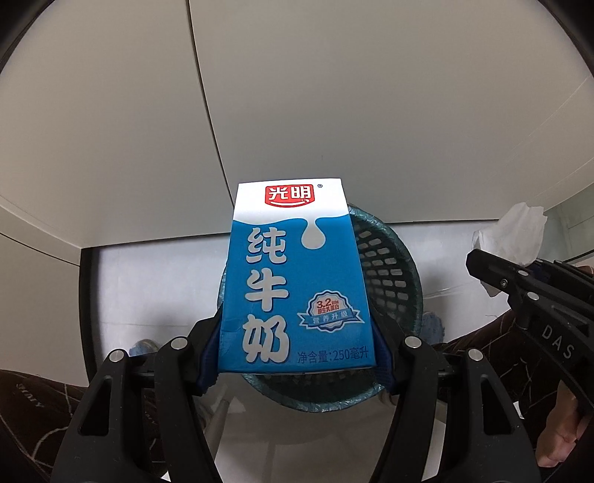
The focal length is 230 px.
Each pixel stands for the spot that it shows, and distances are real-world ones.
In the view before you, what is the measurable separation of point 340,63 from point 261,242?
0.13 m

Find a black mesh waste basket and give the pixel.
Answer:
[390,282]

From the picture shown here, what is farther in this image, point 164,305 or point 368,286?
point 164,305

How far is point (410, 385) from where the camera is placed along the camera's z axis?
2.10 inches

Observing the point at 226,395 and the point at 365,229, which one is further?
the point at 226,395

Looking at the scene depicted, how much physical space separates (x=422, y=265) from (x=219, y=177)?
1.902 ft

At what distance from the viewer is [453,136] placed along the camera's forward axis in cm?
19.2

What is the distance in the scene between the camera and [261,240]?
113 millimetres

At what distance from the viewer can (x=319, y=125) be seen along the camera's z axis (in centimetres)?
18.6

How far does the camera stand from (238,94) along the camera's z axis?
0.14 m

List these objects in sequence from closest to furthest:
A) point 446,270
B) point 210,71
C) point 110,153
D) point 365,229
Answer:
1. point 210,71
2. point 110,153
3. point 365,229
4. point 446,270

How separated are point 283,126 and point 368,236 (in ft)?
0.70

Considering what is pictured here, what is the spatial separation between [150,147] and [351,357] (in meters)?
0.23

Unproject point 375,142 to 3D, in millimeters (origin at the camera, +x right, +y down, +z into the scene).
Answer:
(83, -106, 210)

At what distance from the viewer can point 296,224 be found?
118 millimetres

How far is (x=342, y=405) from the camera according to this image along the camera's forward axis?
0.23 m

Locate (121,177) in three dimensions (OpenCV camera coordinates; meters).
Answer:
(-0.202, -0.078, 0.201)

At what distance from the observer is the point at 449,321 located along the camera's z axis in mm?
550
